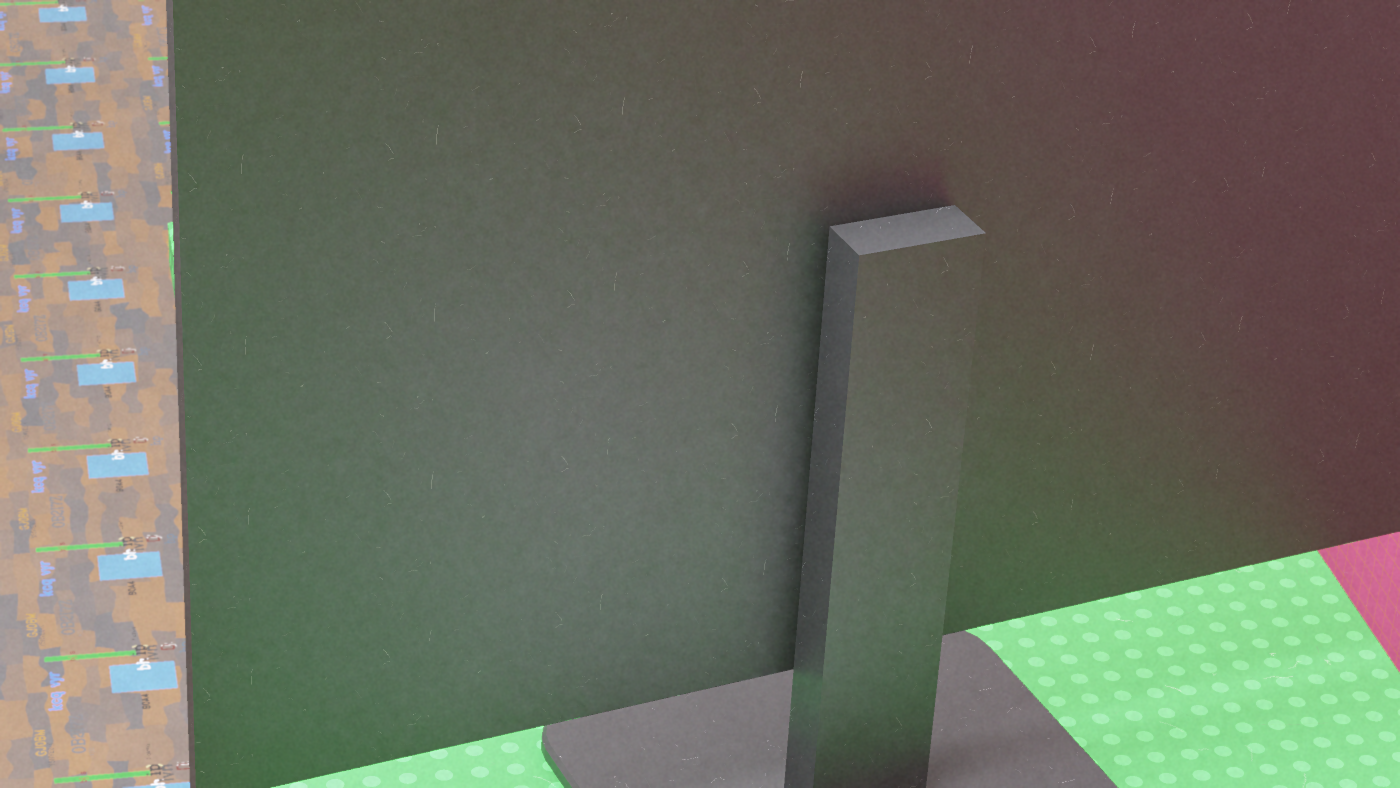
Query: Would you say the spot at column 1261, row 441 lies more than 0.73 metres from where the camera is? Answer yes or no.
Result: Yes
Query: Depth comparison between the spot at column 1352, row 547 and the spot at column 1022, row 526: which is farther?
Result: The spot at column 1352, row 547
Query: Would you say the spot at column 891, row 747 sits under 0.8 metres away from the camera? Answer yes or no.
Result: No
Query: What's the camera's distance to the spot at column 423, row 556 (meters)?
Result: 1.28 metres
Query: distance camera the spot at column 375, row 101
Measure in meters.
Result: 1.17 metres
